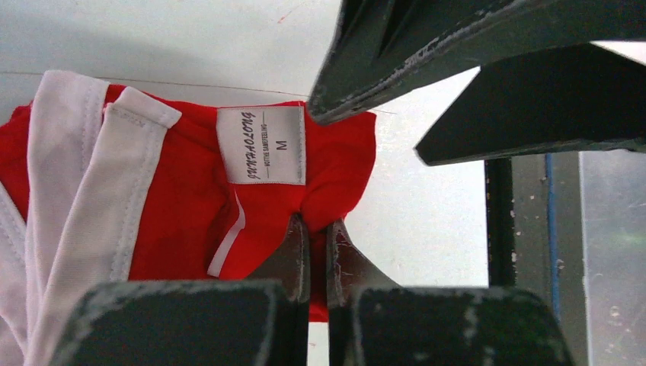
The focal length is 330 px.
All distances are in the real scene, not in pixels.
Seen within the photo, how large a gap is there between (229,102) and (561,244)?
0.325m

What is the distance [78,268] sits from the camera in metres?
0.094

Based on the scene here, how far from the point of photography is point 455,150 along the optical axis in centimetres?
15.2

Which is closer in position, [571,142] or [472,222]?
[571,142]

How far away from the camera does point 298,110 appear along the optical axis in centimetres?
12.9

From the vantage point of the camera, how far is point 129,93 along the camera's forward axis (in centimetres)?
11.3

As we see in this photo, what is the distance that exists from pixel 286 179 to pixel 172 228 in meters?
0.047

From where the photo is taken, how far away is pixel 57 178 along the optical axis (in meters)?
0.102

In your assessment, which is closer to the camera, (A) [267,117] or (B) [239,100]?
(A) [267,117]

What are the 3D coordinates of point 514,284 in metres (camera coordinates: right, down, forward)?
(0.160, 0.085, 0.274)

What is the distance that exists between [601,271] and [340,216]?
377 millimetres

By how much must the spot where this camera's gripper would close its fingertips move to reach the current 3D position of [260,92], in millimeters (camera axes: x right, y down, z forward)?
(-32, -65, 18)

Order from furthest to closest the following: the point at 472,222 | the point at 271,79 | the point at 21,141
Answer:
the point at 472,222, the point at 271,79, the point at 21,141

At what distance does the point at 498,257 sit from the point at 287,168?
215 millimetres

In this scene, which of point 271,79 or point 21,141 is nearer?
point 21,141

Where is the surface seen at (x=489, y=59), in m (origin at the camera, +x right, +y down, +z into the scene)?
(0.037, -0.028, 0.073)

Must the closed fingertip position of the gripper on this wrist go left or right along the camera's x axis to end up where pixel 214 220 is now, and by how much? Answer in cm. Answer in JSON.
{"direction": "left", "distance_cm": 4.5}

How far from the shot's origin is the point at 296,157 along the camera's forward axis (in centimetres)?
13.3

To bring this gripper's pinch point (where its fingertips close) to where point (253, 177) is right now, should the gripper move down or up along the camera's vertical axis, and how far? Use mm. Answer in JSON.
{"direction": "up", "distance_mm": 22}

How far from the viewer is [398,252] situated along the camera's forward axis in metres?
0.211

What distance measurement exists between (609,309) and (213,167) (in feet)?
1.471

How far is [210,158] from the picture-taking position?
0.136m

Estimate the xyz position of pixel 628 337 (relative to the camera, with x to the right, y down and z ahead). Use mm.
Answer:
(356, 181, 384)

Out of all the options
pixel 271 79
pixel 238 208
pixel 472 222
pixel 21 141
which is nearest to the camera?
pixel 21 141

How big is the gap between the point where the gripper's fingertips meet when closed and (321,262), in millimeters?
52

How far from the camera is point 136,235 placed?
0.107 metres

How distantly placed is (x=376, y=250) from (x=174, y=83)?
0.143 metres
